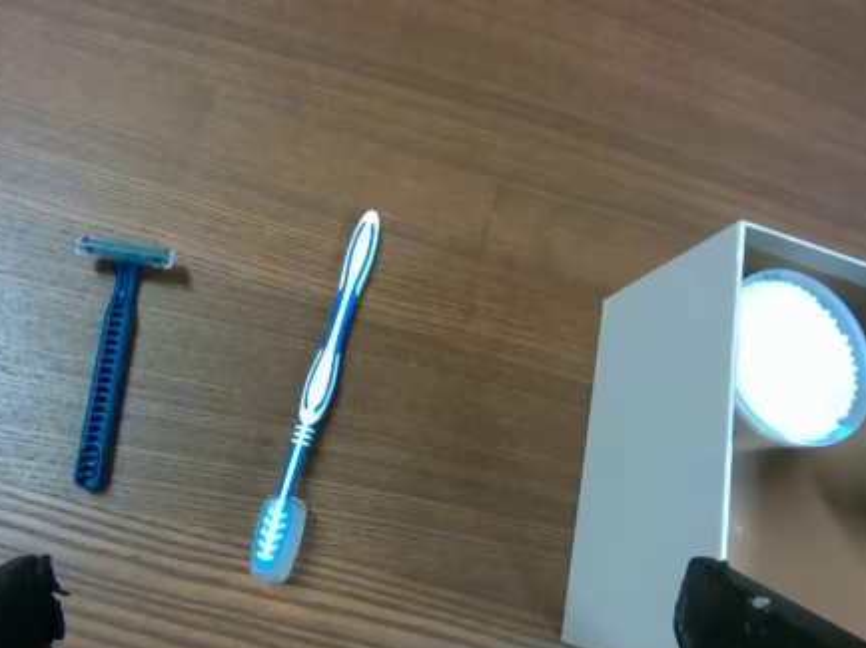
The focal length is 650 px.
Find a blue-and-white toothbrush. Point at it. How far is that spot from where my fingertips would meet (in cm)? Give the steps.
Where the fingertips would meet: at (363, 590), depth ≈ 9.5 cm
Blue-and-white toothbrush: at (278, 535), depth ≈ 27.4 cm
Ahead = object depth − fingertip depth = 27.4 − 9.5 = 17.9 cm
Right of the fingertips ≈ -3.8 cm
Down from the fingertips ≈ 4.0 cm
Distance = √(ahead² + right² + down²) = √(17.9² + (-3.8)² + 4.0²) = 18.7 cm
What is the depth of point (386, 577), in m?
0.301
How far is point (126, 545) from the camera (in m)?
0.281
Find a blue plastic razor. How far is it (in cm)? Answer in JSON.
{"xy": [132, 258], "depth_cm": 29.6}
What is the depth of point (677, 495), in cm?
25.5
